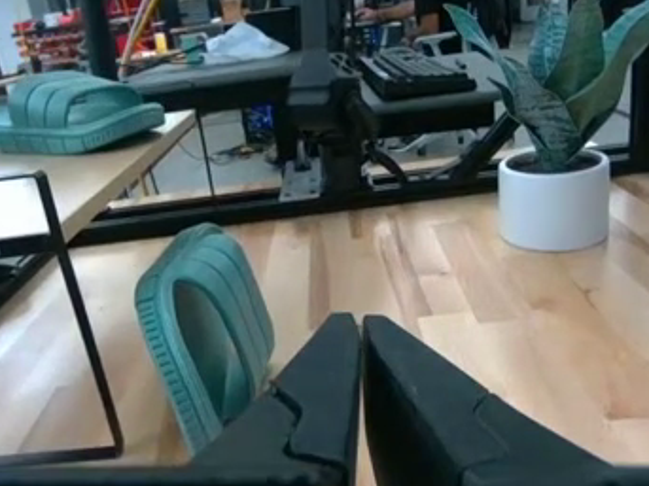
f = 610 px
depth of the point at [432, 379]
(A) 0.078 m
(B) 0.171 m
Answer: (A) 0.078 m
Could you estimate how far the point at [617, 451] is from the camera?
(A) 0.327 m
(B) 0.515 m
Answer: (A) 0.327 m
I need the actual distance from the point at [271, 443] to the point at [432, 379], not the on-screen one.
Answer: 0.025 m.
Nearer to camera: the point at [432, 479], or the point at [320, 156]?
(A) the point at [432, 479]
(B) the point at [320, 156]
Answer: (A) the point at [432, 479]
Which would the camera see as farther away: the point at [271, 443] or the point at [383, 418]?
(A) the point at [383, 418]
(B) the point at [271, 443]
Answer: (A) the point at [383, 418]
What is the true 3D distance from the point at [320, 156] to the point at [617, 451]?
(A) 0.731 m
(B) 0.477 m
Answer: (B) 0.477 m
